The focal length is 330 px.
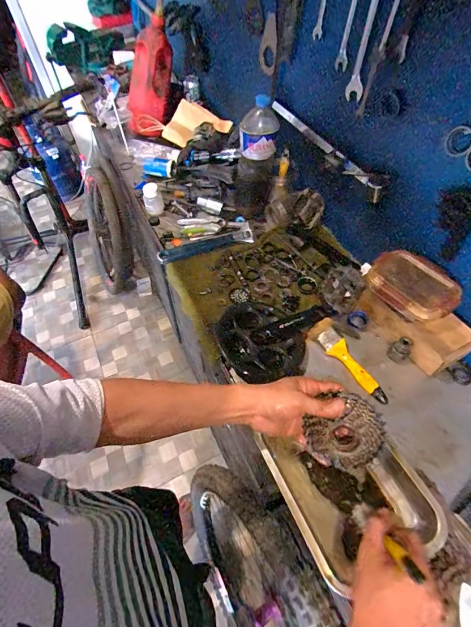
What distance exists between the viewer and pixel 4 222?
1931 millimetres

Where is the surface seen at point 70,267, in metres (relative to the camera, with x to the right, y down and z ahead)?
(-1.009, -0.291, 1.923)

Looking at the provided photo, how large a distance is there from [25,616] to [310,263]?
0.718 metres

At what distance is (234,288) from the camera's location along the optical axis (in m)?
0.765

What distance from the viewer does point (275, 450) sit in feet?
1.845

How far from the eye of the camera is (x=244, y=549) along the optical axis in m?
1.100

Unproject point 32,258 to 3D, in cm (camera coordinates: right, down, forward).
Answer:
(-122.2, -33.8, 187.9)

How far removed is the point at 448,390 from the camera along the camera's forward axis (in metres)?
0.639

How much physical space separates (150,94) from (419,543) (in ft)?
4.127

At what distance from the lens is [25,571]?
0.222 m

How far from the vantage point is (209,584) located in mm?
1144

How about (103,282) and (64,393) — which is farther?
(103,282)

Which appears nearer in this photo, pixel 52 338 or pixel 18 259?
pixel 52 338

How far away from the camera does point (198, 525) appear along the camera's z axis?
1174 mm

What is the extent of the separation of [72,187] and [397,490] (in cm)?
241.4

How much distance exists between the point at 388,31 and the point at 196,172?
56.9cm

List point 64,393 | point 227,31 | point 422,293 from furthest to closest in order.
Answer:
1. point 227,31
2. point 422,293
3. point 64,393

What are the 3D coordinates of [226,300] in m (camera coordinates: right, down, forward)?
(-0.024, -0.035, 0.759)

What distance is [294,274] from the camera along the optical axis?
2.538 feet

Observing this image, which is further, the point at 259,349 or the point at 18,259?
the point at 18,259

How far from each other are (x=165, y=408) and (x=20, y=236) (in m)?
1.951

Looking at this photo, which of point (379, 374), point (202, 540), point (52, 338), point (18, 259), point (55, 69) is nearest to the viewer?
point (379, 374)

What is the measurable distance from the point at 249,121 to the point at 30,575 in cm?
78.4
